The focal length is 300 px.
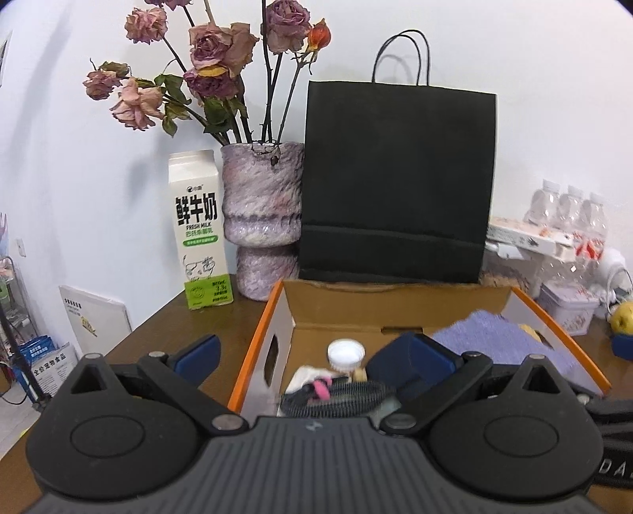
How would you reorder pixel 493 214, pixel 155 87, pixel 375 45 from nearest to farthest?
pixel 155 87 → pixel 375 45 → pixel 493 214

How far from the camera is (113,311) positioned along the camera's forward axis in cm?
73.0

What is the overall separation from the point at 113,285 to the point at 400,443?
2.902 ft

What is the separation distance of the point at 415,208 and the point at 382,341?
174mm

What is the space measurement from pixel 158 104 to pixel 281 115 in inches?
8.49

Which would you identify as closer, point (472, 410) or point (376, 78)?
point (472, 410)

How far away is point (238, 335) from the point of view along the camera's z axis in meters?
0.367

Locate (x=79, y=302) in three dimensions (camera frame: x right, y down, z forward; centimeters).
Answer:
(-80.9, 13.3, 77.1)

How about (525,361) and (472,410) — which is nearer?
(472,410)

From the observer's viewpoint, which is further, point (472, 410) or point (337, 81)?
point (337, 81)

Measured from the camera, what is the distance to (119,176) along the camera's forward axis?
57.3 cm

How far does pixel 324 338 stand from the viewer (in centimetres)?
36.4

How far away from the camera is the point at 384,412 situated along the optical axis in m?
0.175

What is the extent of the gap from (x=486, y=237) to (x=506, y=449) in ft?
1.268

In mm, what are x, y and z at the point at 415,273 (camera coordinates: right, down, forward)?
(136, 14, 385)

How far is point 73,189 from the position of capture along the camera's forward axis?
2.051ft

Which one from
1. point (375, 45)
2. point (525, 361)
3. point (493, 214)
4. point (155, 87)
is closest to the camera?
point (525, 361)

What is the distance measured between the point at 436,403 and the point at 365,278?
0.340m

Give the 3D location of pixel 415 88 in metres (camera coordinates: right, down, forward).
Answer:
(0.126, -0.220, 0.309)

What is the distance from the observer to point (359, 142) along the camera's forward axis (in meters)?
0.349

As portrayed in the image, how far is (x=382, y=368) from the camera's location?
26.2 cm

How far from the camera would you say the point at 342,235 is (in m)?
0.391

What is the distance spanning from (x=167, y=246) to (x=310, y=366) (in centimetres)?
46.3
